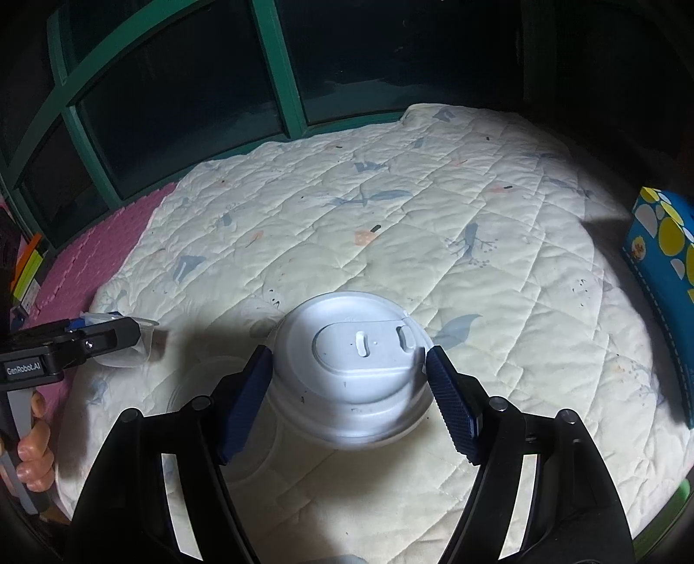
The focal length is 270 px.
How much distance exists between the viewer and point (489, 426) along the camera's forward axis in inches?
2.54

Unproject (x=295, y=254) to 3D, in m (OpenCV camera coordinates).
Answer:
(-0.053, -0.025, 0.259)

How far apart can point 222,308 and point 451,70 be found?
25.35 inches

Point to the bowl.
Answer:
[135,347]

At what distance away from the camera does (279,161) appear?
17.23 inches

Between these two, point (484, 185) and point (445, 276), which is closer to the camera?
point (445, 276)

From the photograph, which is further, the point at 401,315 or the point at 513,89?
the point at 513,89

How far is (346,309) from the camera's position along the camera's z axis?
14.4 cm

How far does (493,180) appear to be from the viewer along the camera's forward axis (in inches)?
11.49

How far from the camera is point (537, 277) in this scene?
18.7 centimetres

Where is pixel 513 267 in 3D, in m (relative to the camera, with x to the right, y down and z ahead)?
(0.142, -0.012, 0.200)

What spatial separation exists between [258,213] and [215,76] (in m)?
0.411

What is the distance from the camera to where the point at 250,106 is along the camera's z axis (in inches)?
18.86

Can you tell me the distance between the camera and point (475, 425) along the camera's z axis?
0.066 metres

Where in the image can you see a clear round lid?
(208, 391)

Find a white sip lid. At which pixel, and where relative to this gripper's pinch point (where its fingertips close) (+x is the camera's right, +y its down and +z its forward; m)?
[351, 369], offset (0.000, 0.004, -0.013)

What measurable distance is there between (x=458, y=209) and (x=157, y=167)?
0.733 meters

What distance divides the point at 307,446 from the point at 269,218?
0.260m

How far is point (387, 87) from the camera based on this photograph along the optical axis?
473mm

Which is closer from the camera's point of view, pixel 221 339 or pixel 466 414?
pixel 466 414
